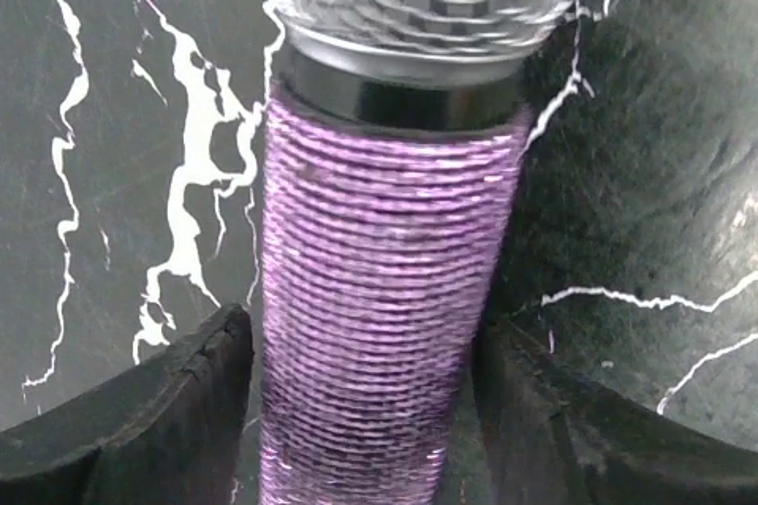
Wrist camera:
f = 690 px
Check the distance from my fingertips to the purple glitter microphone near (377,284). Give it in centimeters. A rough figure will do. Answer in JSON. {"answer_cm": 4}
